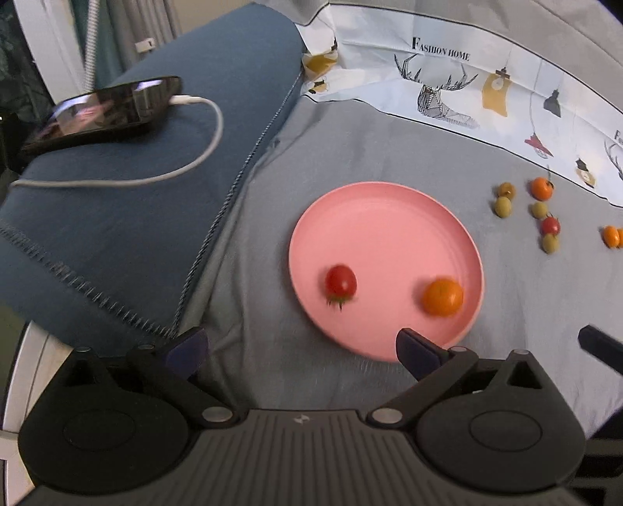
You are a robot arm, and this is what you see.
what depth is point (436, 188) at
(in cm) 35.2cm
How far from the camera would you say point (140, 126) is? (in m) 0.166m
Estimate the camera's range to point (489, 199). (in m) 0.344m
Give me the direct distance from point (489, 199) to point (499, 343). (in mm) 210mm
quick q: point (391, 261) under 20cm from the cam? No
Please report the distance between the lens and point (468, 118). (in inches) 17.2in
